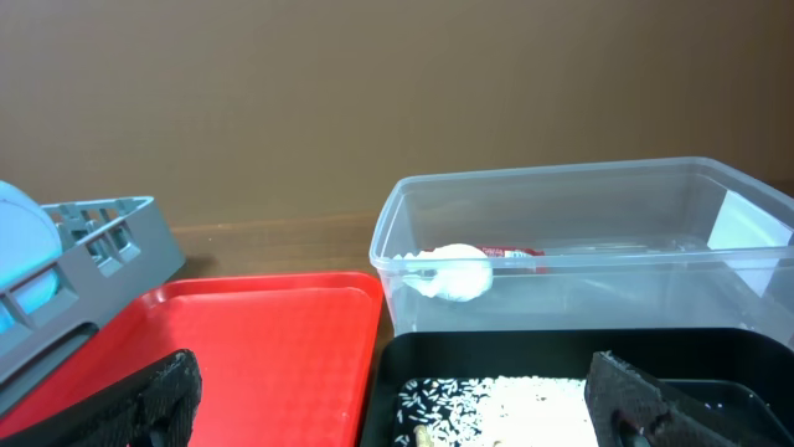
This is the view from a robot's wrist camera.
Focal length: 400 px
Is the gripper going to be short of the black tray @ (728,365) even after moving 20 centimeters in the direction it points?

No

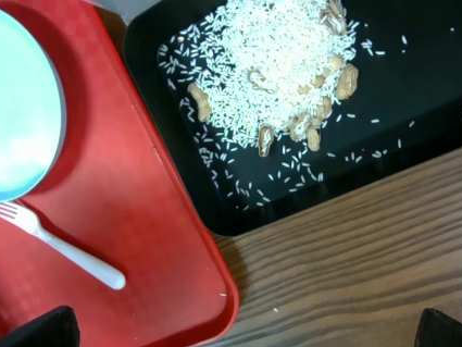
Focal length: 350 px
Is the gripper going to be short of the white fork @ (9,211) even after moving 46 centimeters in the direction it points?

No

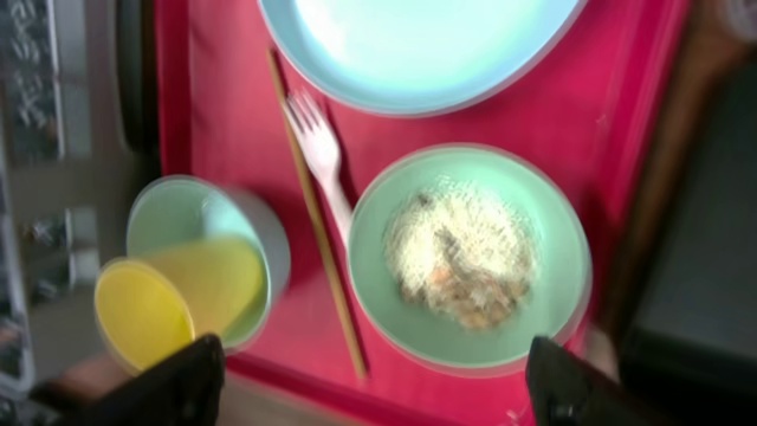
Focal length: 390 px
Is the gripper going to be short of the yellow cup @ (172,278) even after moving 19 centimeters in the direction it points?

No

